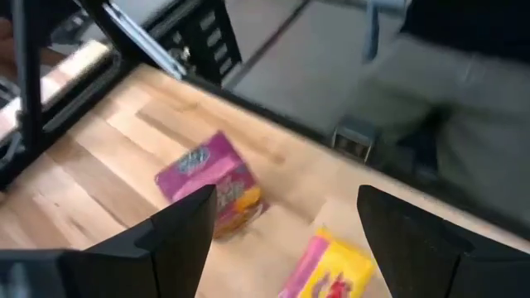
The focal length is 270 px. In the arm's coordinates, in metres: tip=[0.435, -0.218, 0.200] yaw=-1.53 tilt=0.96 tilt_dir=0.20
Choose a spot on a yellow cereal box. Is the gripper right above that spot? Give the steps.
Yellow cereal box: at (331, 269)
Going straight down, the gripper lands at: (310, 249)
Offset right in the picture ≈ 0.012 m
Offset up in the picture ≈ -0.014 m
Picture right, in the arm's axes = (cos(yaw), sin(yaw)) = (cos(-1.53), sin(-1.53)) = (0.041, -0.999)
Picture up, in the arm's axes = (-sin(yaw), cos(yaw)) = (0.999, 0.041)
Move = offset right · picture right + offset up · picture up = 0.012 · (0.041, -0.999) + (-0.014) · (0.999, 0.041) = (-0.013, -0.013) m
New position = tip + move = (0.435, -0.218) + (-0.013, -0.013) = (0.422, -0.231) m
Length of the move = √((-0.013)² + (-0.013)²) = 0.018 m
Lined up (within 0.02 m)? 0.018 < 0.02, so yes
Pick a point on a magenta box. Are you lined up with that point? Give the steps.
Magenta box: at (219, 161)
Going straight down, the gripper lands at: (310, 249)
Offset right in the picture ≈ -0.067 m
Offset up in the picture ≈ 0.072 m
Picture right, in the arm's axes = (cos(yaw), sin(yaw)) = (cos(-1.53), sin(-1.53)) = (0.041, -0.999)
Picture up, in the arm's axes = (-sin(yaw), cos(yaw)) = (0.999, 0.041)
Move = offset right · picture right + offset up · picture up = -0.067 · (0.041, -0.999) + 0.072 · (0.999, 0.041) = (0.069, 0.070) m
New position = tip + move = (0.435, -0.218) + (0.069, 0.070) = (0.504, -0.148) m
Length of the move = √(0.069² + 0.070²) = 0.098 m
Lined up (within 0.02 m)? 0.098 ≥ 0.02, so no
